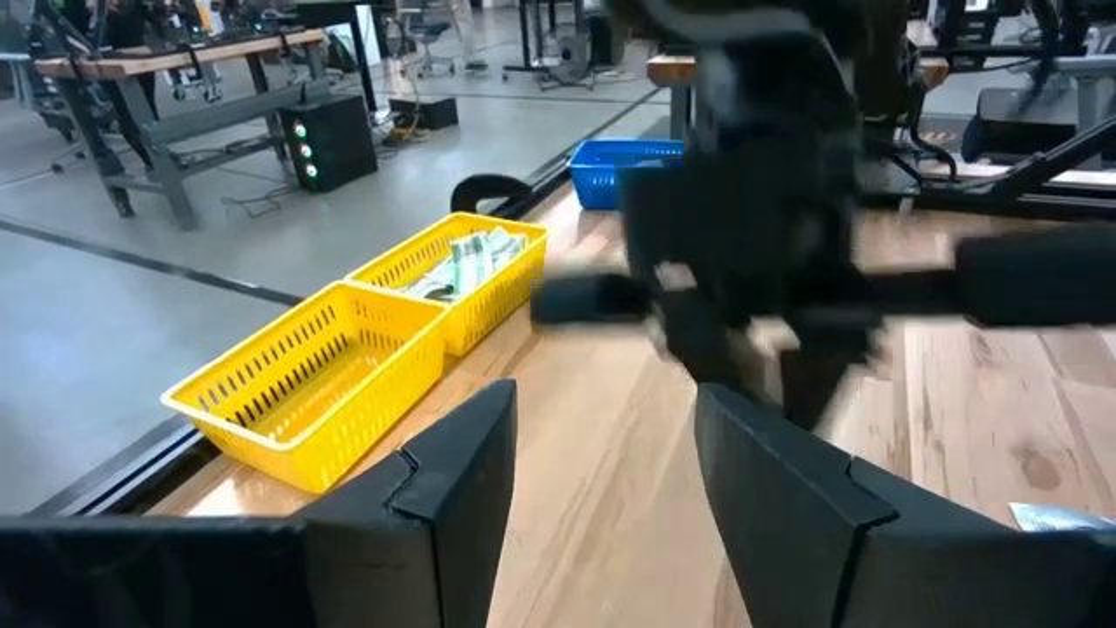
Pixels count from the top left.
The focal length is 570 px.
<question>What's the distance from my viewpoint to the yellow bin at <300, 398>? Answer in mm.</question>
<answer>415mm.</answer>
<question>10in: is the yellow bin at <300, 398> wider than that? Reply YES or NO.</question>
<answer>NO.</answer>
